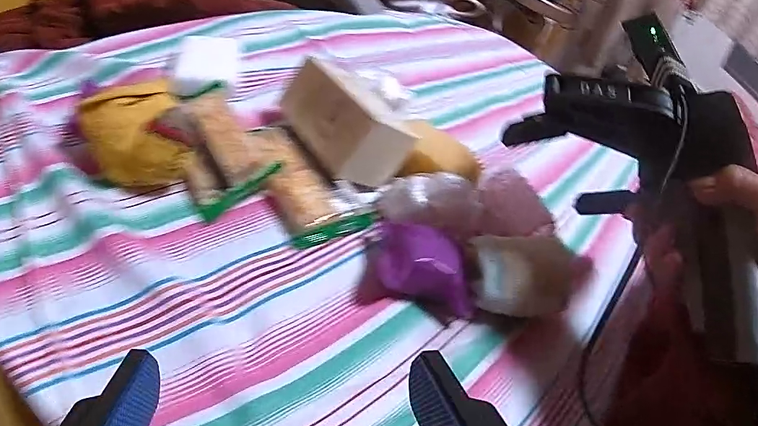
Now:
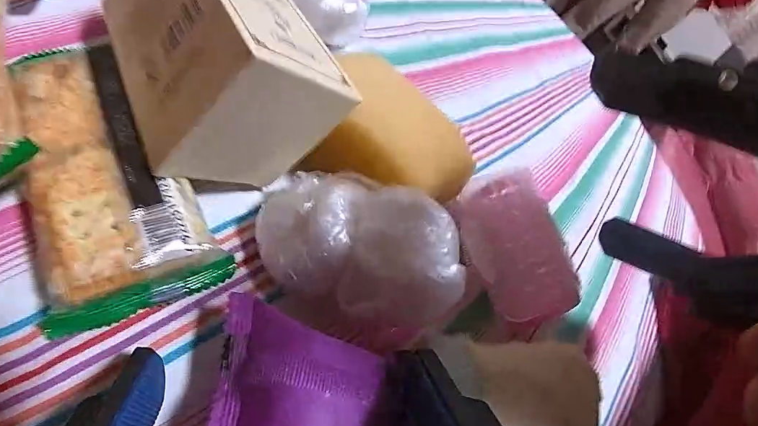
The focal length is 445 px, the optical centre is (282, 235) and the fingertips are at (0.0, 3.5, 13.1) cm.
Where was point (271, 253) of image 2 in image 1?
[391, 211]
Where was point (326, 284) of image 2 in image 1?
[419, 218]
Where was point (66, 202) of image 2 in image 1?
[300, 189]
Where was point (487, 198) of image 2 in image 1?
[496, 184]
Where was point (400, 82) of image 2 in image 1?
[439, 133]
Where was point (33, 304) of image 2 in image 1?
[283, 238]
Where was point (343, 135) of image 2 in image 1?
[414, 158]
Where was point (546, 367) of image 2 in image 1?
[534, 244]
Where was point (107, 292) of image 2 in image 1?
[322, 228]
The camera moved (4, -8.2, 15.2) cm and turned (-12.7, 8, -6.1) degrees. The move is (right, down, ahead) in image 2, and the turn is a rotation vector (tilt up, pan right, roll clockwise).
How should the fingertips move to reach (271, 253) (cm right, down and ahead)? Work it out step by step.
Same point in image 1: (391, 211)
Lens distortion: small
With the camera's turn undone = (391, 211) rotated by (12.7, -8, 6.1) degrees = (337, 120)
Disparity in y = 120 − 253 = -133 px
Pixels from centre = 120 − 235 = -115 px
Depth = (focal length × move down − pixels from centre × move ahead) ÷ disparity = (445 × (-8.2) − (-115) × 15.2) ÷ (-133) = (-3649 − (-1748)) ÷ (-133) = -1901 ÷ (-133) = 14.3 cm
Right of the camera = (x − centre x) × depth ÷ focal length = (271 − 282) × 14.3 ÷ 445 = -0.4 cm
Down from the camera = (y − centre y) × depth ÷ focal length = (253 − 235) × 14.3 ÷ 445 = 0.6 cm
Offset = (right, down, depth) − fingertips = (-0.4, 0.6, 14.3) − (0.0, 3.5, 13.1) = (-0.4, -2.9, 1.2) cm
Between the fingers? no
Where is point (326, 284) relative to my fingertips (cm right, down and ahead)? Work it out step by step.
Same point in image 1: (419, 218)
Lens distortion: small
With the camera's turn undone = (419, 218) rotated by (12.7, -8, 6.1) degrees = (363, 131)
Disparity in y = 131 − 284 = -153 px
Pixels from centre = 131 − 235 = -104 px
Depth = (focal length × move down − pixels from centre × move ahead) ÷ disparity = (445 × (-8.2) − (-104) × 15.2) ÷ (-153) = (-3649 − (-1580.8)) ÷ (-153) = -2068.2 ÷ (-153) = 13.5 cm
Right of the camera = (x − centre x) × depth ÷ focal length = (326 − 282) × 13.5 ÷ 445 = 1.3 cm
Down from the camera = (y − centre y) × depth ÷ focal length = (284 − 235) × 13.5 ÷ 445 = 1.5 cm
Offset = (right, down, depth) − fingertips = (1.3, 1.5, 13.5) − (0.0, 3.5, 13.1) = (1.3, -2.0, 0.4) cm
Between the fingers? maybe
